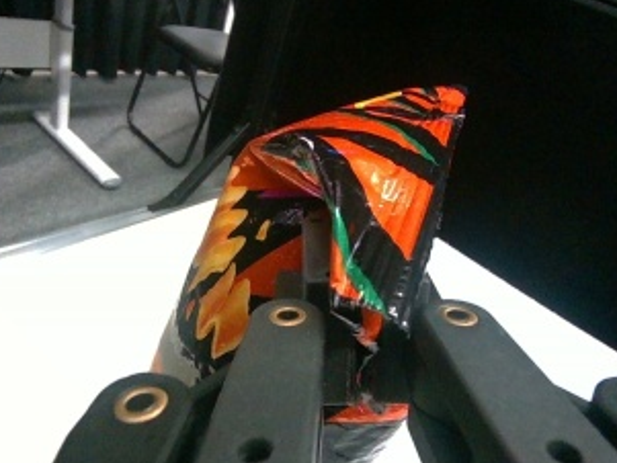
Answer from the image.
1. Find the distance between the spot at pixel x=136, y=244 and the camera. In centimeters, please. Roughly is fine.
36 cm
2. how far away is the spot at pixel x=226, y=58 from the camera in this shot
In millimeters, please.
1381 mm
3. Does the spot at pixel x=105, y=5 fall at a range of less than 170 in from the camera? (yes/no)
yes
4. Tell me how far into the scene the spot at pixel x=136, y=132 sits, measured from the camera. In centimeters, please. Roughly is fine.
184 cm
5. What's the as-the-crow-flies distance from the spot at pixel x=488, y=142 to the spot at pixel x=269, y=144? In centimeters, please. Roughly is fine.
120 cm
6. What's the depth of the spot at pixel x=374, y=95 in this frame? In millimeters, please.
1332 mm
